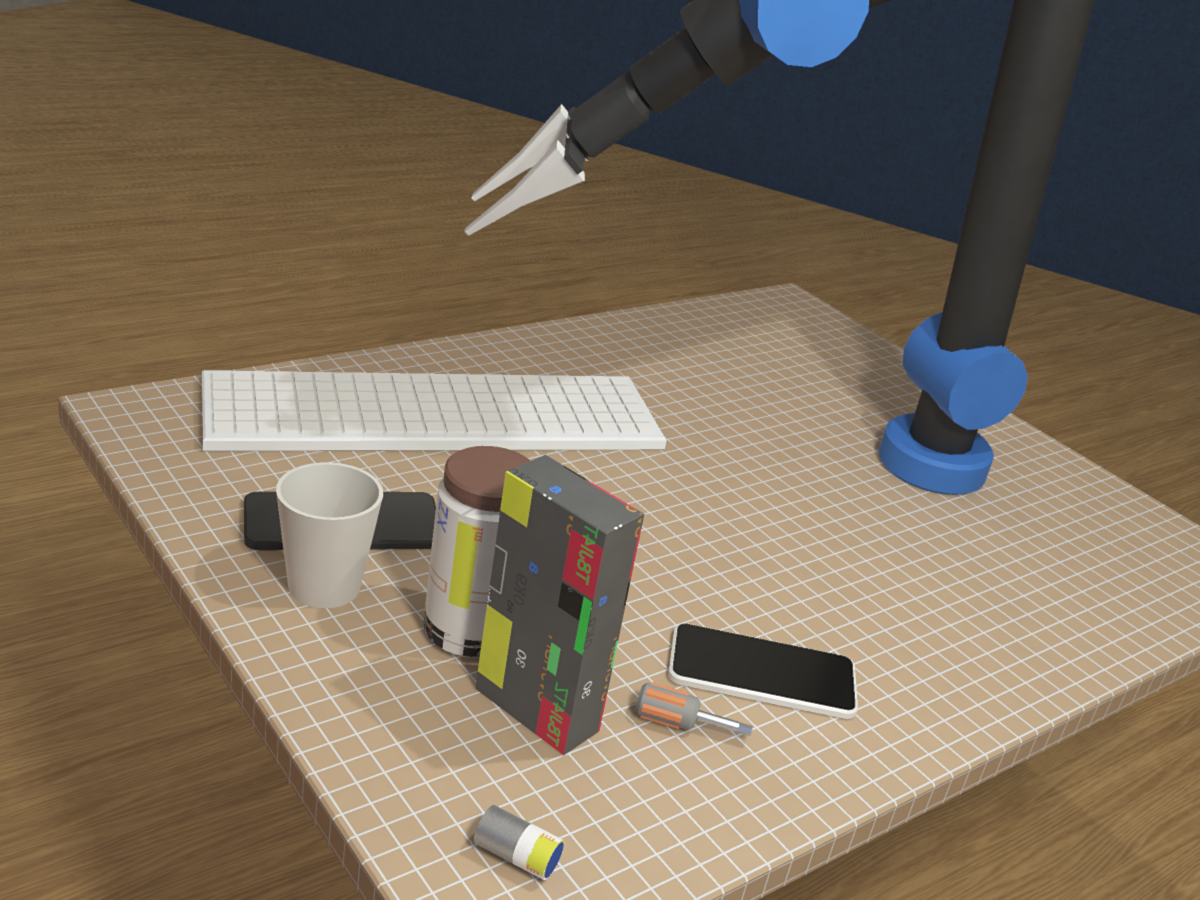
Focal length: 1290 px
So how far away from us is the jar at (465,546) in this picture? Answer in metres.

0.90

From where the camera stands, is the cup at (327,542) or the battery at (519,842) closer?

battery

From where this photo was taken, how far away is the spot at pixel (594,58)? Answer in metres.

4.16

